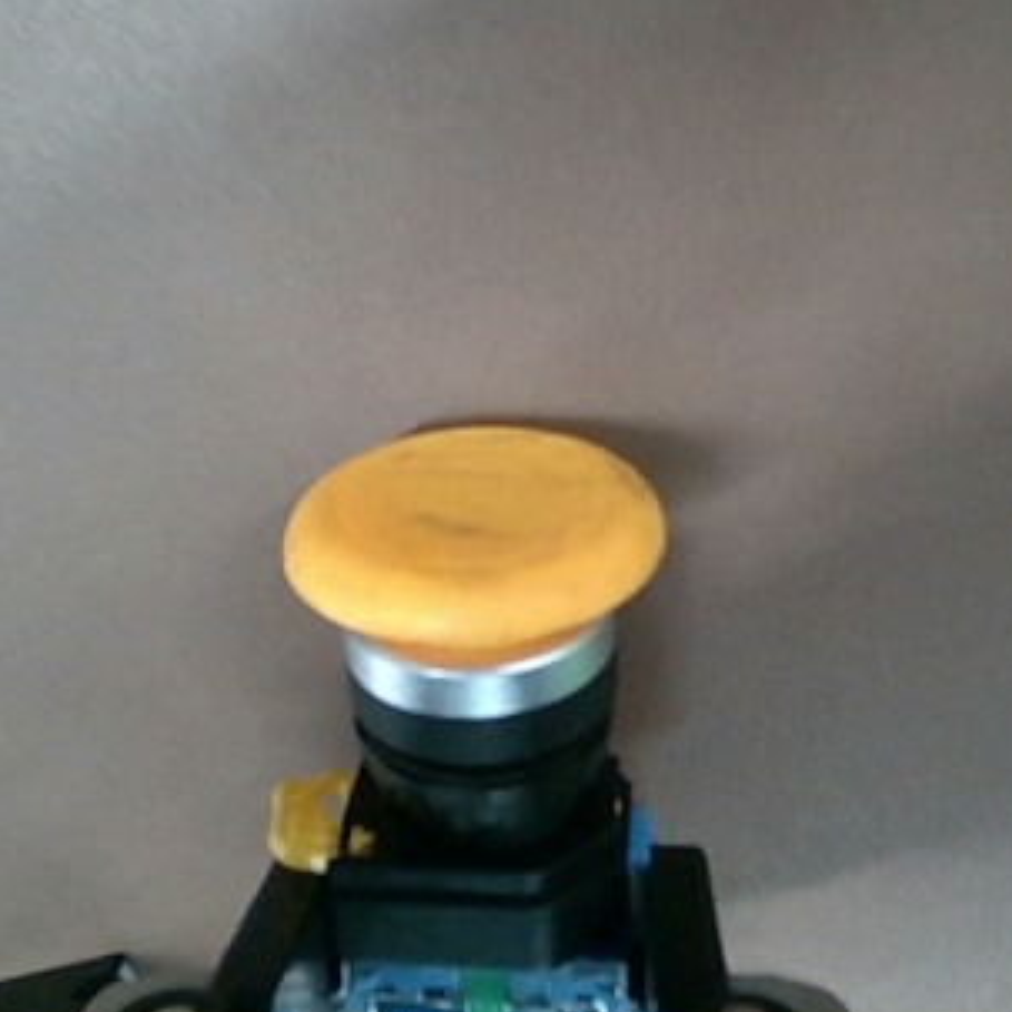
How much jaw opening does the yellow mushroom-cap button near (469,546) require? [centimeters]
~4 cm.

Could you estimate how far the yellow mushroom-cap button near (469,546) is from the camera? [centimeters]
~13 cm.

